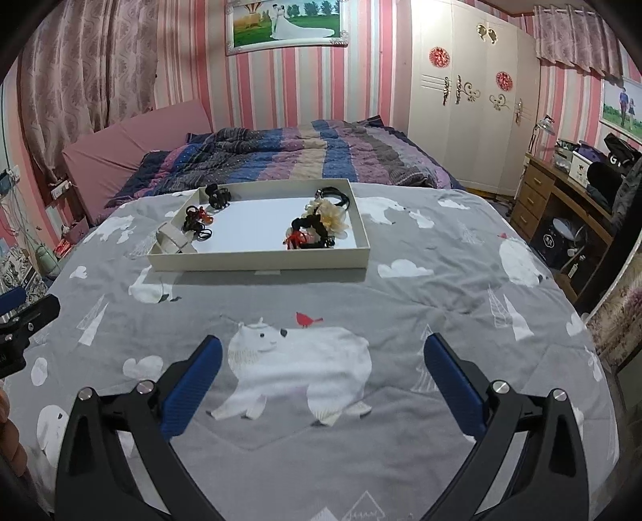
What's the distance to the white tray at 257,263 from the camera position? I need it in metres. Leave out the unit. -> 0.323
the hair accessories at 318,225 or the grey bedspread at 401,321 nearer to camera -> grey bedspread
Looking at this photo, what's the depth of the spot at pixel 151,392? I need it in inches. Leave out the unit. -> 2.4
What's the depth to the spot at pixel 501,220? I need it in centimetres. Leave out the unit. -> 45.0
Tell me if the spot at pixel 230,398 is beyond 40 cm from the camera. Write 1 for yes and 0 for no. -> 0
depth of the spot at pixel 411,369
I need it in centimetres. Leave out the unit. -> 22.2
